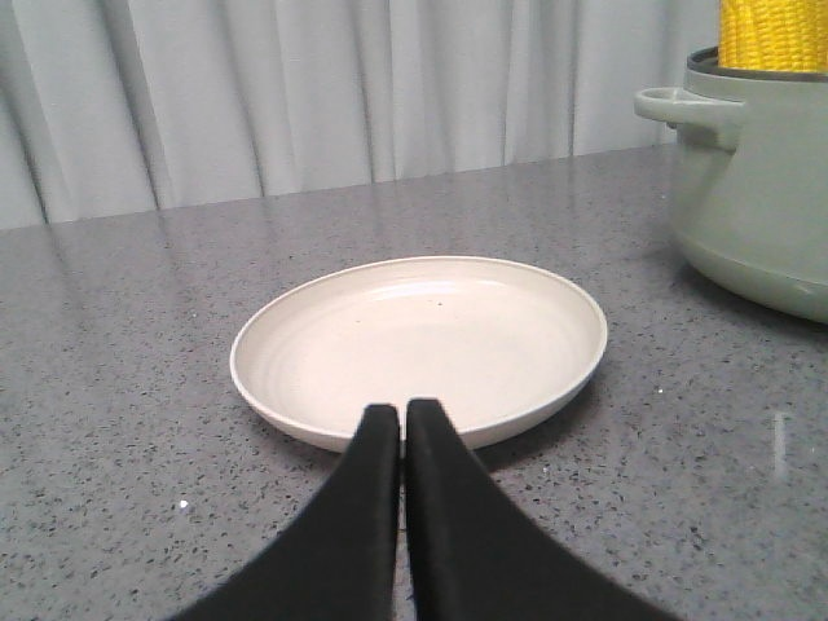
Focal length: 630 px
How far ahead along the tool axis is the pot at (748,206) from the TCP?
222 mm more.
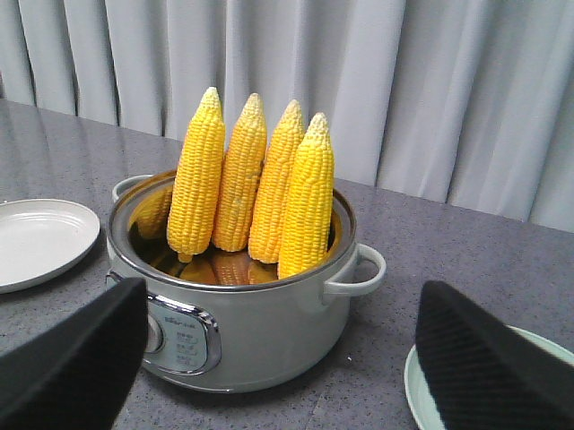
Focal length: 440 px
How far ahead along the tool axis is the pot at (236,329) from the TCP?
190 mm more.
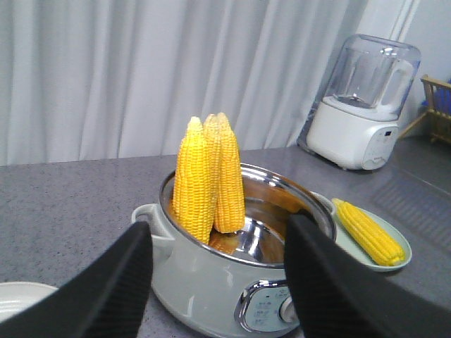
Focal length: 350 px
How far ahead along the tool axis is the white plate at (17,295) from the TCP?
221 mm more.
